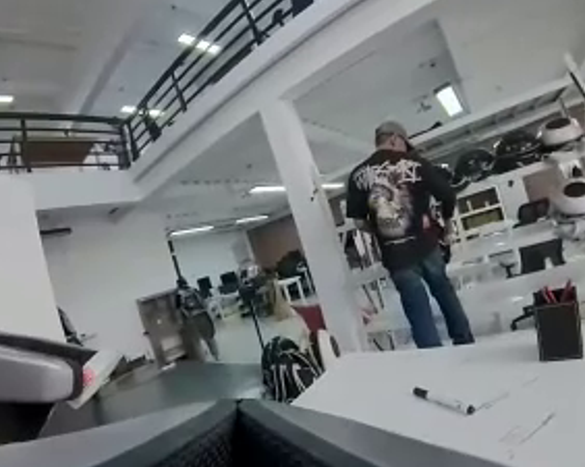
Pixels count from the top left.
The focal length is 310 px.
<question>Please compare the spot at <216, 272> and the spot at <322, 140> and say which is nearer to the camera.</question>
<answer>the spot at <322, 140></answer>
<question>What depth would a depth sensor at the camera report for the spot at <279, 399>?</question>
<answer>~2.09 m</answer>
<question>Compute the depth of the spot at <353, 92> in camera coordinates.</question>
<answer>~3.46 m</answer>
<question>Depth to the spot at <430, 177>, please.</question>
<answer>~1.74 m</answer>
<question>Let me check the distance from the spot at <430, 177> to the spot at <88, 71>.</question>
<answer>~6.09 m</answer>
